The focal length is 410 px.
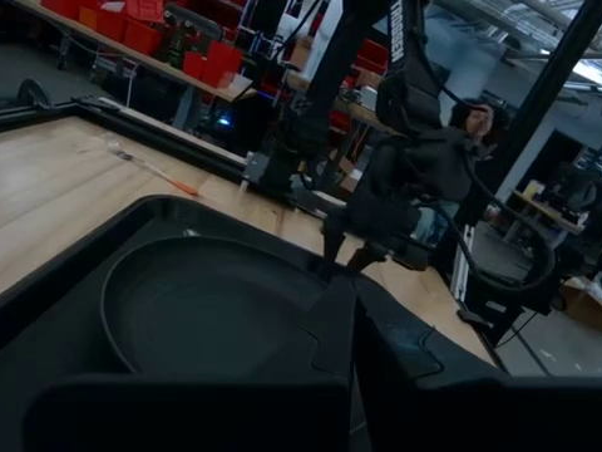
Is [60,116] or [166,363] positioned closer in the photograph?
[166,363]

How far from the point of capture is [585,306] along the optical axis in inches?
149.59

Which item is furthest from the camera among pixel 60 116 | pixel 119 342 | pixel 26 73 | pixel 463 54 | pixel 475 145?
pixel 463 54

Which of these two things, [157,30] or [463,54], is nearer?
[157,30]

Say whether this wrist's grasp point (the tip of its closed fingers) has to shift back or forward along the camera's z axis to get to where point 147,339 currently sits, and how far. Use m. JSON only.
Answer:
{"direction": "forward", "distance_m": 0.210}

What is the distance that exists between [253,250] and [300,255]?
4.06 inches

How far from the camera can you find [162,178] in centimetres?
65.0

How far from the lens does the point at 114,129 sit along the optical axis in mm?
747

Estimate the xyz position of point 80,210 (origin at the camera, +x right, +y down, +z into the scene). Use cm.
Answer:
(-24.9, -1.8, 47.0)

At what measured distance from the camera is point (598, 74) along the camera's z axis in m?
4.75

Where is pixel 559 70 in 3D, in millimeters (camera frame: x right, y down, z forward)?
(446, -267, 675)

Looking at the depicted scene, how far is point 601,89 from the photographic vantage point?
4.67m

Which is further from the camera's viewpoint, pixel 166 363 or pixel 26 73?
pixel 26 73

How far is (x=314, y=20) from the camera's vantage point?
7.926ft

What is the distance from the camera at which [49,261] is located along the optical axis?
13.45 inches

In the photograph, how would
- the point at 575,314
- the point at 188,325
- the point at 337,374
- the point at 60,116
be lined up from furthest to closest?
the point at 575,314
the point at 60,116
the point at 188,325
the point at 337,374

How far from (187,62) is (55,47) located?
2691mm

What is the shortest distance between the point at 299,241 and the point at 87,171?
31.9 centimetres

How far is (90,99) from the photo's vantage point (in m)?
0.79

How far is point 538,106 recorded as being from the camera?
0.69 metres

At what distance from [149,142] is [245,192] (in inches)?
7.73

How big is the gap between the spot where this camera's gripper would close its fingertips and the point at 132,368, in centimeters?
20.7

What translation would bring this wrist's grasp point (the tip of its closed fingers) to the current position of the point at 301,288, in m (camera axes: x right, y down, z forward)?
(-0.014, 0.051, 0.359)

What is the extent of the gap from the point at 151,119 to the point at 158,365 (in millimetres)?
688

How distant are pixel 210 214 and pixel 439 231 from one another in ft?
1.74

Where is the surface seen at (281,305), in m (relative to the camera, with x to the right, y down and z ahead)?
(-0.021, 0.088, 0.447)

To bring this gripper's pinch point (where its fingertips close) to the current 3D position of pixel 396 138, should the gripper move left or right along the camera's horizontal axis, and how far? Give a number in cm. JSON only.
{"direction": "right", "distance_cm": 9.9}
